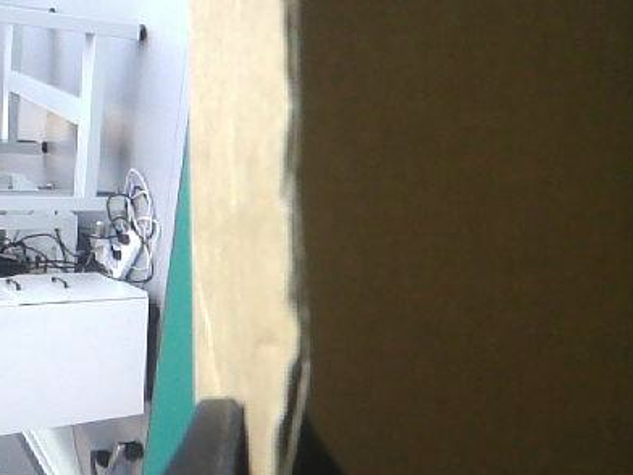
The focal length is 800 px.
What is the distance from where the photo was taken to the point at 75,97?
300.8cm

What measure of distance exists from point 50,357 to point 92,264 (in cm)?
65.0

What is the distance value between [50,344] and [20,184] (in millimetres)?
1232

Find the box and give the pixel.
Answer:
(464, 220)

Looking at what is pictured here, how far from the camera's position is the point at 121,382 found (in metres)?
2.73

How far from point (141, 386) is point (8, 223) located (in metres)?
0.80

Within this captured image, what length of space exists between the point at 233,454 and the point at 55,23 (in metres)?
2.80

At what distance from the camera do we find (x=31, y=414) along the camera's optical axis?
2.52 m

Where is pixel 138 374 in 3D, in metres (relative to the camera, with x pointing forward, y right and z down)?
(2.771, -0.628, 0.482)

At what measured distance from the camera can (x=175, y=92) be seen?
8.553 feet

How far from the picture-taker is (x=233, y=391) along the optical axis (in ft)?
0.38

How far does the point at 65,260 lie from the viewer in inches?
120.68

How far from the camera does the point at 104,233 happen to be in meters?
3.06

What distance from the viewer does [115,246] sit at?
9.811 feet

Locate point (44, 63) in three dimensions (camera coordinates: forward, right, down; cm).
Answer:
(345.4, -119.9, -76.8)
